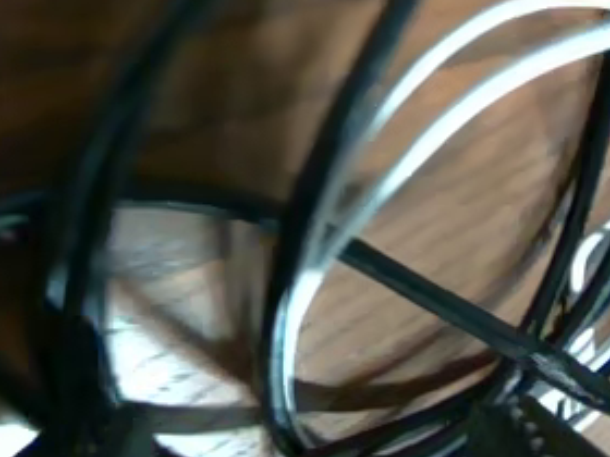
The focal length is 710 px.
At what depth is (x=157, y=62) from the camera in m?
0.094

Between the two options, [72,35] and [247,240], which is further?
[247,240]

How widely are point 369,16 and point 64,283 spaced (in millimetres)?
62

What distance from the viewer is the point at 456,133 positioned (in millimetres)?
132

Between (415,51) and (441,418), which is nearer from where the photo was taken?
(415,51)

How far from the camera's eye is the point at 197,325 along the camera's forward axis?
0.371 ft

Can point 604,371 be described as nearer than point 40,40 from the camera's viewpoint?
No

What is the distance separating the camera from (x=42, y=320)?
96 millimetres

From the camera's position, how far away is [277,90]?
4.23 inches

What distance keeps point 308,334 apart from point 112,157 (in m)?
0.051

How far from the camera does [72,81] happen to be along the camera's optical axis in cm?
9.0

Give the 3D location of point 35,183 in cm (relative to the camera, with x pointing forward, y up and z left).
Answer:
(9.2, 0.6, 3.5)

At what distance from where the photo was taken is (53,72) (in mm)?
88

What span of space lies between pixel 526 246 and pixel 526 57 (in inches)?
1.68

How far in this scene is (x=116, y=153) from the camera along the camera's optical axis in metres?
0.095

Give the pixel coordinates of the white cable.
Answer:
[543,59]

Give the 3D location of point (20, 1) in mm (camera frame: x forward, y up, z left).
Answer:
(83, 27, 34)
